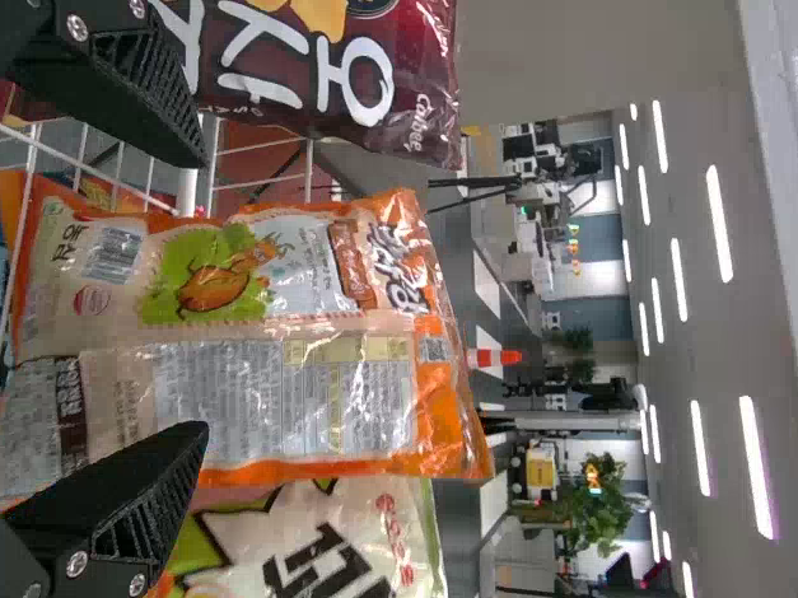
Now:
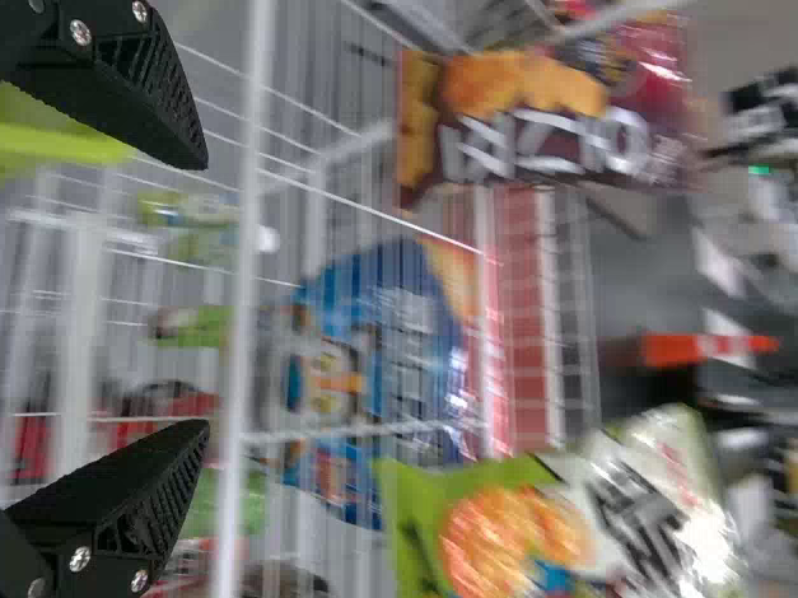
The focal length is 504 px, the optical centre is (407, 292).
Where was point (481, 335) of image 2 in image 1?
hidden
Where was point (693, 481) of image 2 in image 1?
[413, 542]
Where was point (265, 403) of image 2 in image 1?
out of view
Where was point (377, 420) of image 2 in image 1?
out of view
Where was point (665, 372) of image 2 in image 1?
hidden
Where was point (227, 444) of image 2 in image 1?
out of view
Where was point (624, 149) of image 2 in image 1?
[368, 95]
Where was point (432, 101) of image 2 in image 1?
out of view
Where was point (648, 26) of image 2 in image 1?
out of view
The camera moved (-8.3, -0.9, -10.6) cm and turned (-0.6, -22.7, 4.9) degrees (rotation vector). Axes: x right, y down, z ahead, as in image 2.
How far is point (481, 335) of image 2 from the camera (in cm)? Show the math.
In image 1: hidden, so can't triangulate
Estimated depth ~ 46.2 cm
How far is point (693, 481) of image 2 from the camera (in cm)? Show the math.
In image 1: (413, 542)
Lens distortion: small
With the camera's turn undone = (413, 542) rotated by (0.6, 22.7, -4.9) degrees = (648, 549)
Parallax in y = 549 - 481 = 68 px
Pixels from centre = 549 - 292 = 257 px
Depth = (focal length * move down - pixels from centre * move ahead) / parallax = (504 * (-0.9) - 257 * (-10.6)) / 68 = (-453.6 - (-2724.2)) / 68 = 2270.6 / 68 = 33.4 cm
